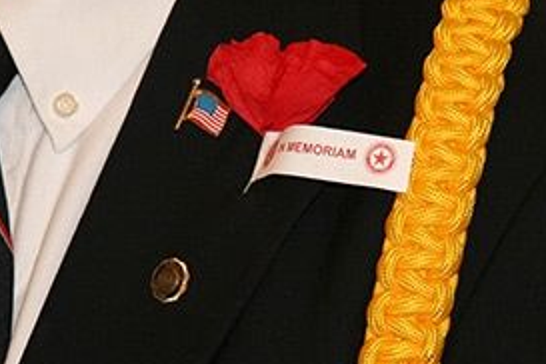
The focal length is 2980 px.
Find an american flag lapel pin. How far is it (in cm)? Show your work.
Position in the image: (205, 111)
Edge pixels: (187, 99), (225, 125)
Span in pixels = sqrt((225 - 187)**2 + (125 - 99)**2) = 46 px
Real span ~ 1.8 cm
Depth = focal length * real span / span in pixels = 2980 * 1.8 / 46 = 116.6 cm
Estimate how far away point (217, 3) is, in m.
1.17
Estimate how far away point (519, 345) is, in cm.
109.4
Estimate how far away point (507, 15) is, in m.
1.16
